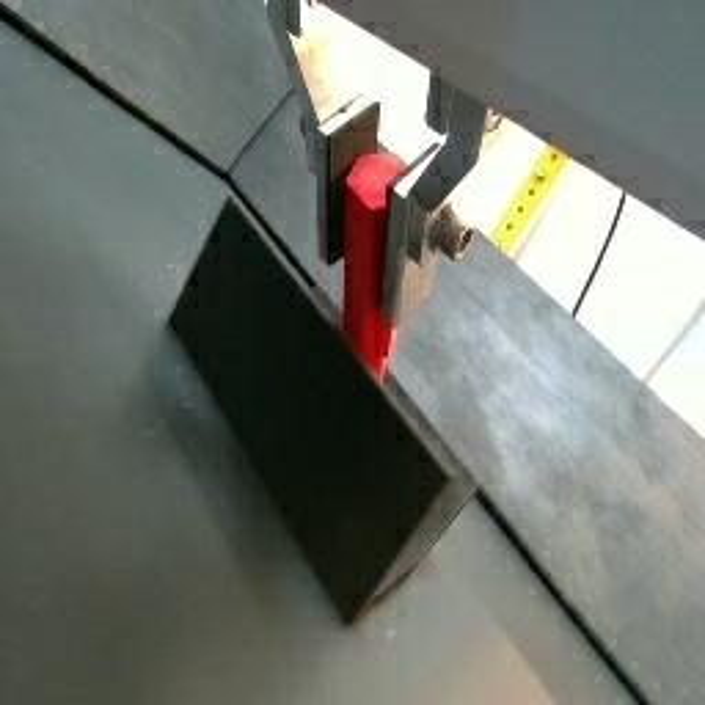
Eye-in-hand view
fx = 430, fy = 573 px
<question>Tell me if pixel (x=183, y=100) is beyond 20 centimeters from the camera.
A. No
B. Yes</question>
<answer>B</answer>
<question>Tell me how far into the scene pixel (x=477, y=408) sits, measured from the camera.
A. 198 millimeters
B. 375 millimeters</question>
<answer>B</answer>
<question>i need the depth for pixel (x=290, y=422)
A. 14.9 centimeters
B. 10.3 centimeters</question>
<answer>A</answer>
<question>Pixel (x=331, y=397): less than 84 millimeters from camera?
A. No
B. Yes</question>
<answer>A</answer>
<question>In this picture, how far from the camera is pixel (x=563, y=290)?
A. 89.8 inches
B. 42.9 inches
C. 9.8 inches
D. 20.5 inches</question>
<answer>D</answer>
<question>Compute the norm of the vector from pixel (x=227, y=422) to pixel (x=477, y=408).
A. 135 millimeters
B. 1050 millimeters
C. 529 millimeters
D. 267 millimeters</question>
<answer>D</answer>
